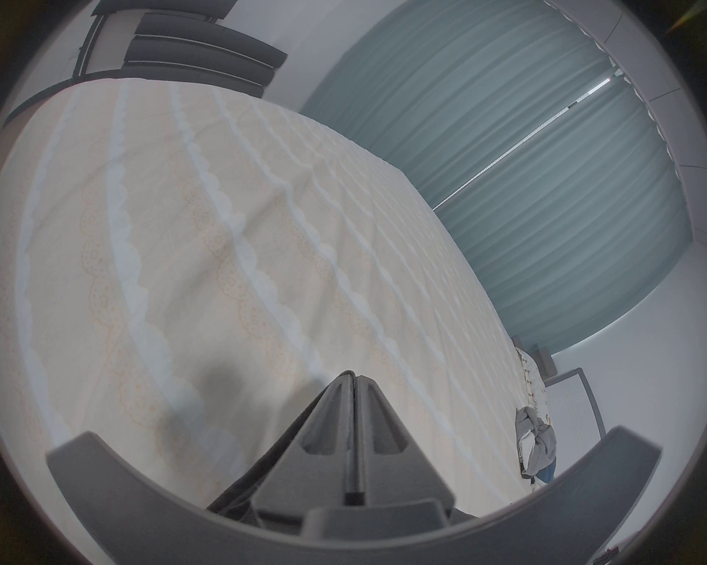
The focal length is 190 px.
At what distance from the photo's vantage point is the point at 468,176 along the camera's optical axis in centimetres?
114.3

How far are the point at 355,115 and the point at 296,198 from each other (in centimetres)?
180.1

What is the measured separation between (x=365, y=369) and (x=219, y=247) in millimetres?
142

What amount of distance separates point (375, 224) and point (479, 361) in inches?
14.63

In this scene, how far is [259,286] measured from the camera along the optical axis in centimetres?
12.0

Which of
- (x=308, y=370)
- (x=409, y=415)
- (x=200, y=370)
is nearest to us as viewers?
(x=200, y=370)

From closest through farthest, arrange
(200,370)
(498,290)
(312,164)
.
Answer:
(200,370), (312,164), (498,290)

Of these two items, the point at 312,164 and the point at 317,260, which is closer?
the point at 317,260

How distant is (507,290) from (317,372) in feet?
5.563

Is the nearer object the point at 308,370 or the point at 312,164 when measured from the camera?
the point at 308,370

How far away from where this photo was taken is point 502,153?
95.6cm

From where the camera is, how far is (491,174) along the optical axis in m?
1.058

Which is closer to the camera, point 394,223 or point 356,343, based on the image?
point 356,343

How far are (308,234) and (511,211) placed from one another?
60.96 inches

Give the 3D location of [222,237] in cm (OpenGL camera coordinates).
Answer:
(-9.0, 3.2, -11.5)

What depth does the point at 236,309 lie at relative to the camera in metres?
0.102

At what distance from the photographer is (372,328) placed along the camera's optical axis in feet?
0.590

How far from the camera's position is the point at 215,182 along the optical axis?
12.9 cm

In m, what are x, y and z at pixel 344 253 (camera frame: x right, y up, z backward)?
(-0.009, 0.031, -0.206)

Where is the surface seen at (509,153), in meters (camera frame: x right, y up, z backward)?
(1.094, 0.908, -0.931)

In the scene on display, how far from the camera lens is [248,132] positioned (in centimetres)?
19.6

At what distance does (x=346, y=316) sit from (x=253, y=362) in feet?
0.281

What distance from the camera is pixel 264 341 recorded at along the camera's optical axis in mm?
106
